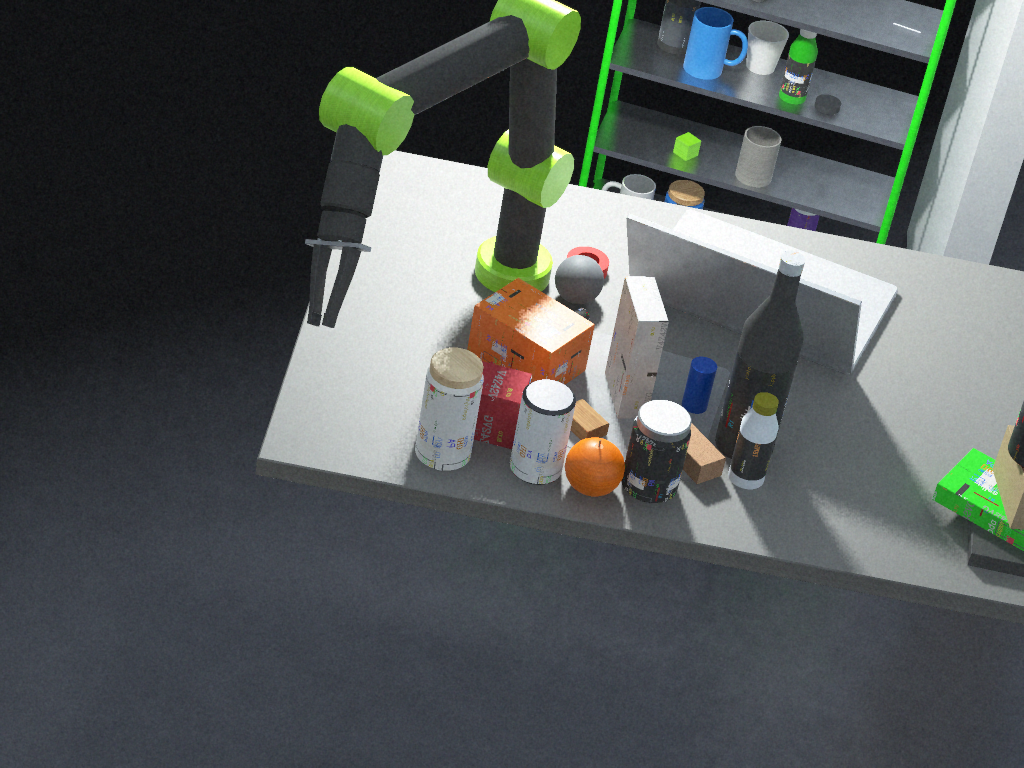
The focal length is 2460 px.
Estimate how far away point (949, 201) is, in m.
4.388
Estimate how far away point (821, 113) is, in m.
4.465
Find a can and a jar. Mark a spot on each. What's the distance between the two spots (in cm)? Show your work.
Can: pixel (542, 432), depth ≈ 299.2 cm
Jar: pixel (657, 451), depth ≈ 299.2 cm
Offset in the image plane ≈ 14.2 cm
Depth offset = 299.2 - 299.2 = 0.0 cm
Straight-line distance = sqrt(offset in the image plane^2 + depth offset^2) = sqrt(14.2^2 + 0.0^2) = 14.2 cm
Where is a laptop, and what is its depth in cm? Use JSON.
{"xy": [747, 283], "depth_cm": 320.4}
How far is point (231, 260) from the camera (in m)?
4.517
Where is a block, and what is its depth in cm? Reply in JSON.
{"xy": [588, 422], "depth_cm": 312.4}
